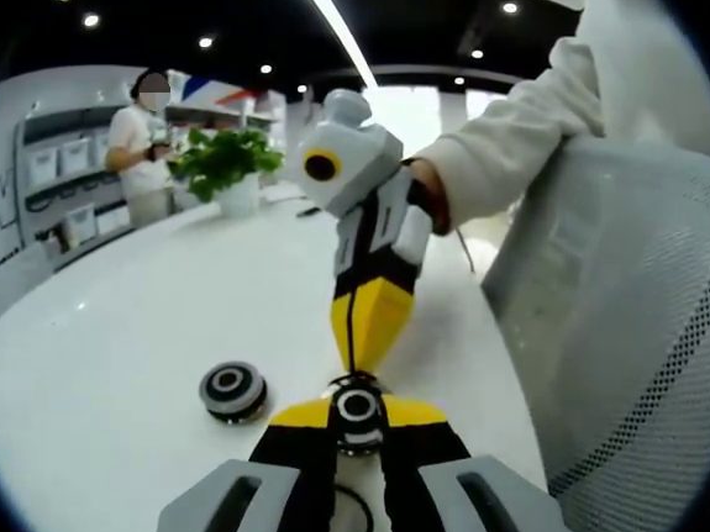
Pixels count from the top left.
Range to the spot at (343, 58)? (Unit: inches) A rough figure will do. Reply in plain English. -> Measured from the camera, the spot at (343, 58) is 137 in away.
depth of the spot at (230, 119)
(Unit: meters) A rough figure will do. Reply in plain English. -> The spot at (230, 119) lies at roughly 2.80 m from the camera.
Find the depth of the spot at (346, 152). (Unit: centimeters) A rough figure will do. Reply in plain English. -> In camera coordinates, the spot at (346, 152) has a depth of 17 cm.
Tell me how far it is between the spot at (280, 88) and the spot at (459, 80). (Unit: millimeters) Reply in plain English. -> The spot at (459, 80) lies at a distance from the spot at (280, 88) of about 3392 mm.
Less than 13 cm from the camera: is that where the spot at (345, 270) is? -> no
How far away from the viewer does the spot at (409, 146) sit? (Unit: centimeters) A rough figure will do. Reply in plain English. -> Along the camera's viewing axis, the spot at (409, 146) is 456 cm out.
